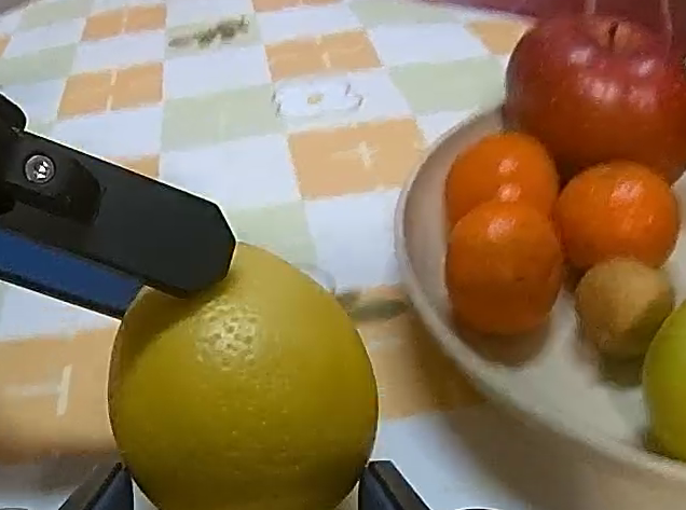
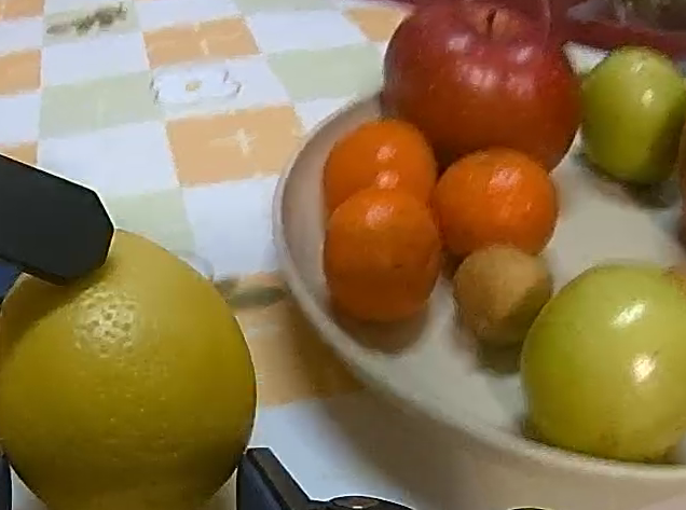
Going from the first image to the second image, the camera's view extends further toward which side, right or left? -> Right
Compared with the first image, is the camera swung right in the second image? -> Yes
